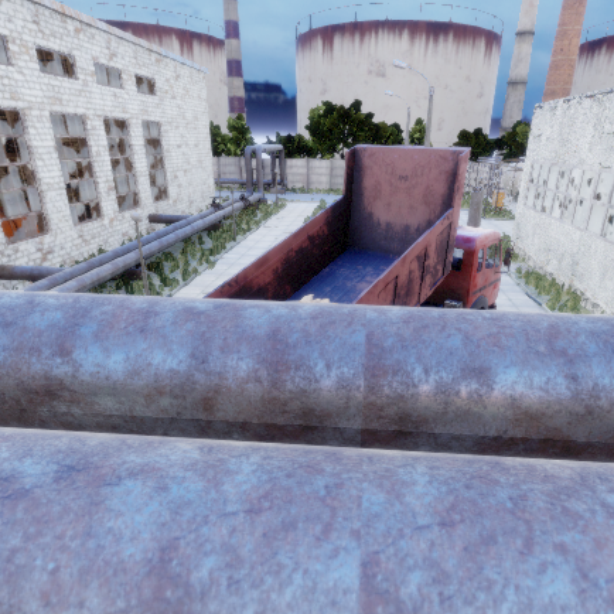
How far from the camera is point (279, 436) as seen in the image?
166 centimetres

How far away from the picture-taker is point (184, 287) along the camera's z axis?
66.4 feet

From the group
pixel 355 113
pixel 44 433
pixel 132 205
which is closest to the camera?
pixel 44 433

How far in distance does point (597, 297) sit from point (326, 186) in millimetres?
46558

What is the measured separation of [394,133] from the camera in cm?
6373

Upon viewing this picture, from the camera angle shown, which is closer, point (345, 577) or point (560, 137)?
point (345, 577)

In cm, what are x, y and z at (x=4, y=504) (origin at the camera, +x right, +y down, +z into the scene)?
(-54, 36, 82)

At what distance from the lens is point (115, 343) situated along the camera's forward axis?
167 cm

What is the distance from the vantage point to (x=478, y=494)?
0.79 m

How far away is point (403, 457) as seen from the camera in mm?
915

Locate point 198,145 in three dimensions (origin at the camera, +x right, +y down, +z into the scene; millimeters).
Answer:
(-8990, -13499, 40315)

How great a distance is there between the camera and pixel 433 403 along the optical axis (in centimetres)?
151

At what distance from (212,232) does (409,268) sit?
2512 centimetres

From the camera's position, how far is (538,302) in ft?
59.4

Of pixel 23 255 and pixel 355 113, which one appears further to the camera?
pixel 355 113

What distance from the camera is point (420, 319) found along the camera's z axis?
165cm

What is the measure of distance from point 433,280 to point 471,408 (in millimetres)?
8936

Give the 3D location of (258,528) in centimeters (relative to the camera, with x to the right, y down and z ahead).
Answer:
(-8, 38, 76)

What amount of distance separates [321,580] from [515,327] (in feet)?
3.97

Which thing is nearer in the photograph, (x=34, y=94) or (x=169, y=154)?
(x=34, y=94)

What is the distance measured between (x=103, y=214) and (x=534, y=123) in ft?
79.6

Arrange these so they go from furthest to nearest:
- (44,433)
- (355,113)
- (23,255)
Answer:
1. (355,113)
2. (23,255)
3. (44,433)

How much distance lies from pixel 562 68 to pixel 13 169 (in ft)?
278
